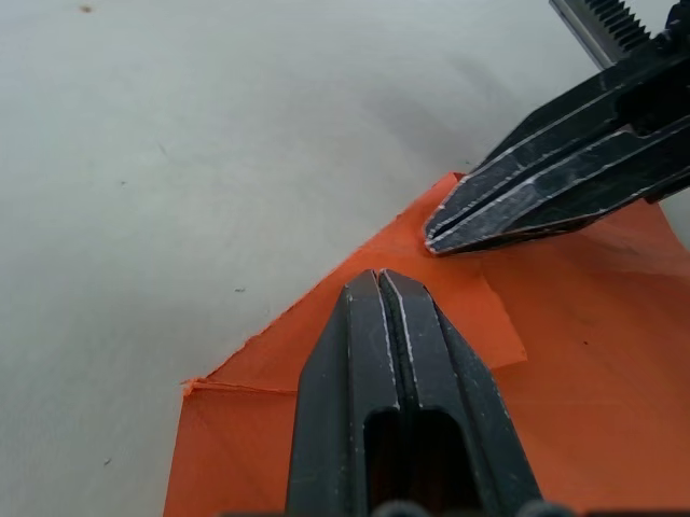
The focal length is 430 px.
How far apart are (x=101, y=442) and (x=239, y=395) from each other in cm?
2.8

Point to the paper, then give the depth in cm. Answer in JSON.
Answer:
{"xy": [605, 354], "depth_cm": 11.2}

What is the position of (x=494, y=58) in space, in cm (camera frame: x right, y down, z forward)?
(7.0, -9.3, 19.7)

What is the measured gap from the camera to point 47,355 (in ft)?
0.297

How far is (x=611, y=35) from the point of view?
0.416 feet

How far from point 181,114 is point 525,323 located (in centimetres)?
12.5

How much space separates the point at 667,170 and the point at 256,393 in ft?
0.339

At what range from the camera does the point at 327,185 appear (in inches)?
5.21

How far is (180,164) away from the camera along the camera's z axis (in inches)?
5.06

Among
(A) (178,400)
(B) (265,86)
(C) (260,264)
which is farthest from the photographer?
(B) (265,86)

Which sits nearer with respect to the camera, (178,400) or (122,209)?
(178,400)

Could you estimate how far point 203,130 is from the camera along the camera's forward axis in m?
0.138

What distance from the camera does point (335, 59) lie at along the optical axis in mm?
173

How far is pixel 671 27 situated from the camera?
0.334ft

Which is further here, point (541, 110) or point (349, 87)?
point (349, 87)

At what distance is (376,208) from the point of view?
0.423 ft

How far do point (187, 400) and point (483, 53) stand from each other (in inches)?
7.67

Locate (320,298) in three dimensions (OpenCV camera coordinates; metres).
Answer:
(-0.006, 0.010, 0.108)
